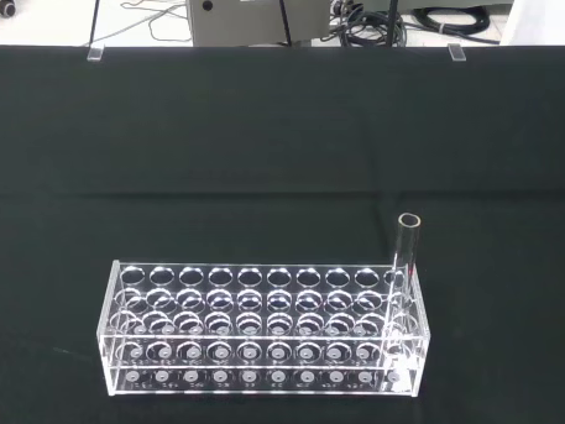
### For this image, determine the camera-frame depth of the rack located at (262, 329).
24.3 in

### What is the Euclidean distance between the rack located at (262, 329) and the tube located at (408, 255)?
5.4 in

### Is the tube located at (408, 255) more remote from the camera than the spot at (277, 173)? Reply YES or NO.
NO

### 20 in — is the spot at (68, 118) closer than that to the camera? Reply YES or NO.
NO

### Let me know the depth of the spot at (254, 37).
85.7 in

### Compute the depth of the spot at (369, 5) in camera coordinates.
95.0 in

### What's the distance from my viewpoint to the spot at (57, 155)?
33.8 in

